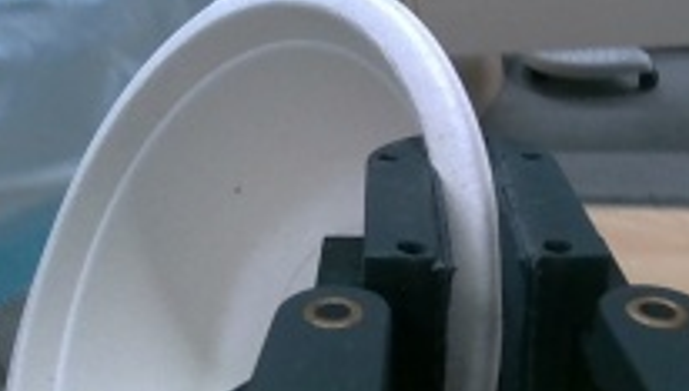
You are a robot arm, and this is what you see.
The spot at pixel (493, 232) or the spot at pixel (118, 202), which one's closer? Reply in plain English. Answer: It looks like the spot at pixel (493, 232) is nearer.
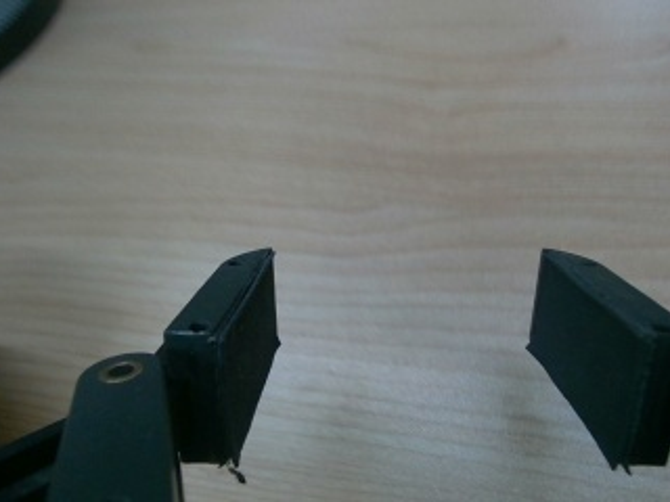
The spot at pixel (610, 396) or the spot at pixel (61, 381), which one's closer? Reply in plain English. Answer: It looks like the spot at pixel (610, 396) is nearer.
